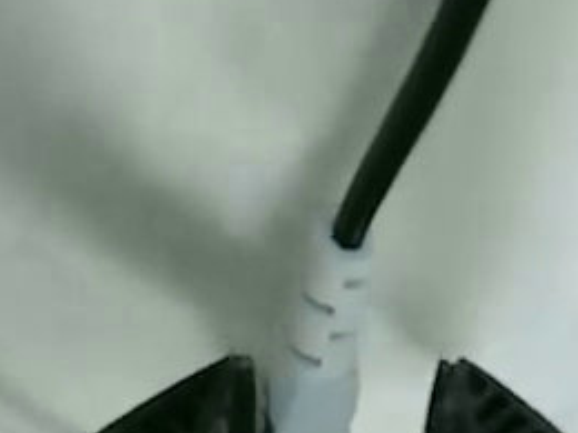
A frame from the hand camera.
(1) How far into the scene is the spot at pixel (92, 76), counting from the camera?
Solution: 10.5 centimetres
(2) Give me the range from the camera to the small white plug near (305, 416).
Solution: 11.9 centimetres
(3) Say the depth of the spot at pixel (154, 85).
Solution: 10.5 centimetres
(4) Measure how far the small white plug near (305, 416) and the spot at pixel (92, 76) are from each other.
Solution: 4.7 centimetres
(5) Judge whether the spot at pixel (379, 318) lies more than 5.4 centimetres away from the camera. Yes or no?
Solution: yes
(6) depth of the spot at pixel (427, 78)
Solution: 9.5 centimetres
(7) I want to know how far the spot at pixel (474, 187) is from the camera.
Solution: 10.8 centimetres
